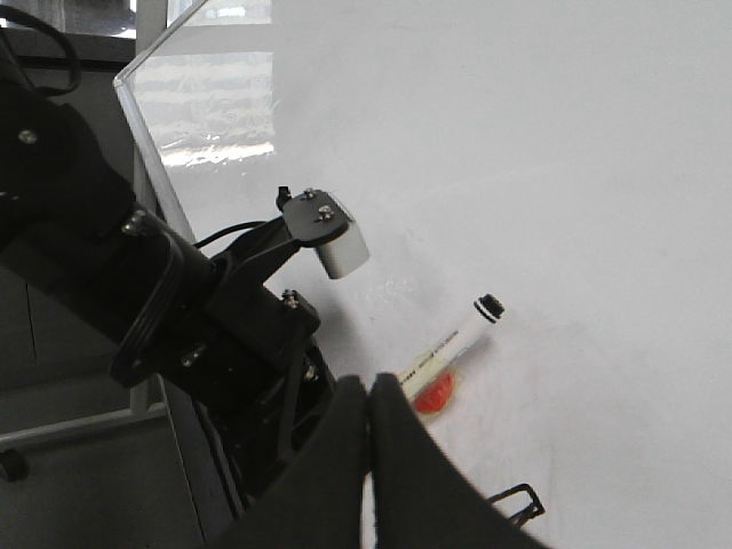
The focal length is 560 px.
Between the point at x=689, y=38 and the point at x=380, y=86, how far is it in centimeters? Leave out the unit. 23.2
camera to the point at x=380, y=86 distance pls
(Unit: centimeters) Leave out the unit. 48.4
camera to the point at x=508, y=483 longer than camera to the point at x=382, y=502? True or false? true
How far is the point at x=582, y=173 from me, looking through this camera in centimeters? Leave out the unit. 34.5
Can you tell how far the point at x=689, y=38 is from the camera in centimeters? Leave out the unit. 35.1
